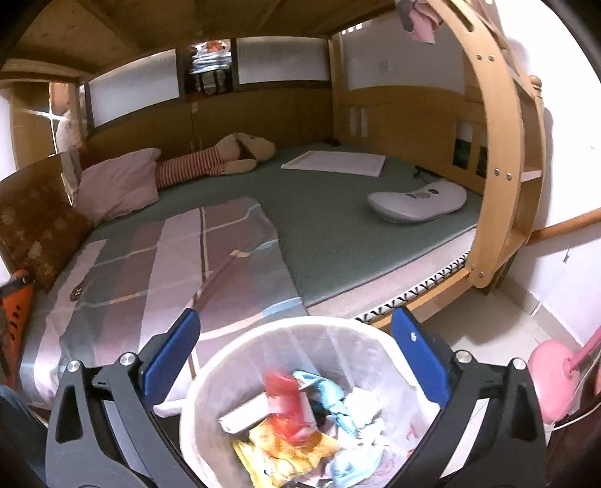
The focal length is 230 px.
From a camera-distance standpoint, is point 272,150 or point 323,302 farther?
point 272,150

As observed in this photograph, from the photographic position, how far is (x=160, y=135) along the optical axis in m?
1.234

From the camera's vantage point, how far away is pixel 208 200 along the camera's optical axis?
876 millimetres

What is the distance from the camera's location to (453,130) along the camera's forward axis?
77.9cm

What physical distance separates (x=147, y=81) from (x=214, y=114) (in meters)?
0.615

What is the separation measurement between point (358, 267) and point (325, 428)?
32.9cm

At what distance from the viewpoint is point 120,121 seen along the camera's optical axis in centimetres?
105.7

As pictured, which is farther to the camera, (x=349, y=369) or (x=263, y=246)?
(x=263, y=246)

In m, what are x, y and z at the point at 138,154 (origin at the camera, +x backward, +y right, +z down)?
(-1.010, -0.911, -0.510)

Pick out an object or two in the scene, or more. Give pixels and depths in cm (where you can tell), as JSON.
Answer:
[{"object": "red packet", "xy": [284, 405]}, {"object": "white bag-lined trash bin", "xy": [233, 371], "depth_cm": 26.0}, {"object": "striped plush toy", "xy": [213, 157], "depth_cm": 116.1}, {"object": "white board", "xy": [338, 163], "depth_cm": 114.2}, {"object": "wooden ladder", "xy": [503, 150]}]

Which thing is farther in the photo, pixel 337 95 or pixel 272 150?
pixel 337 95

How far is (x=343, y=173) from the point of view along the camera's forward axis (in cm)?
102.6

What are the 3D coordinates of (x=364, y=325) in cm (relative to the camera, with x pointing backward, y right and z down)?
(-26.4, 8.2, 10.0)

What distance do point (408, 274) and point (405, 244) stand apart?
106 mm

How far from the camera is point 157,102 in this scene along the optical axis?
1.158 m

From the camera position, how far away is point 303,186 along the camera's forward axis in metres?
0.906

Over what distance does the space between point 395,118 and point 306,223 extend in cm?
94.4

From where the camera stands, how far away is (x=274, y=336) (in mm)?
281
